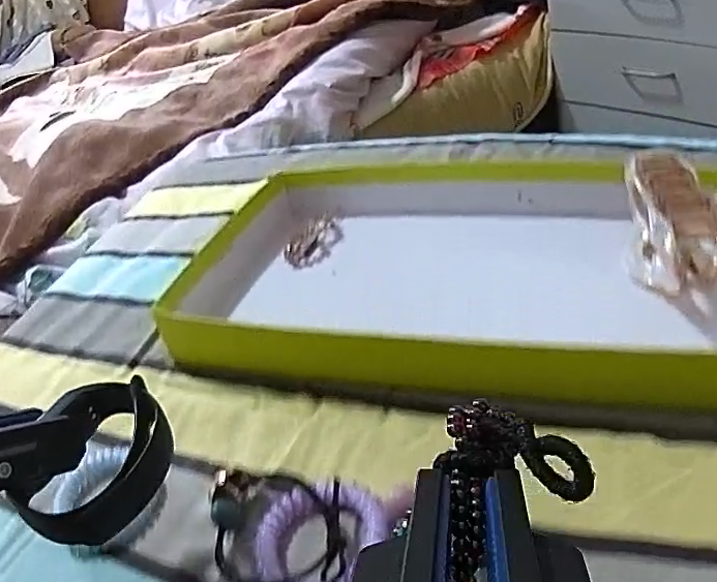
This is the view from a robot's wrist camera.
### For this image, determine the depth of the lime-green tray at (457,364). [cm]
25 cm.

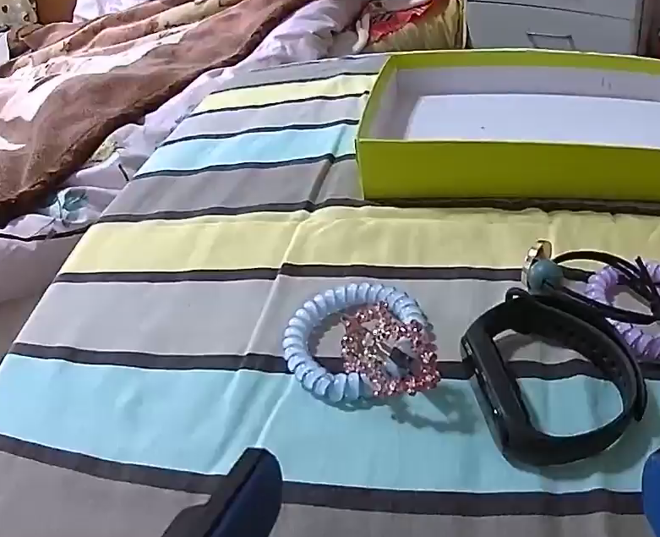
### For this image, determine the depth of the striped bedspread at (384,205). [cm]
26 cm.

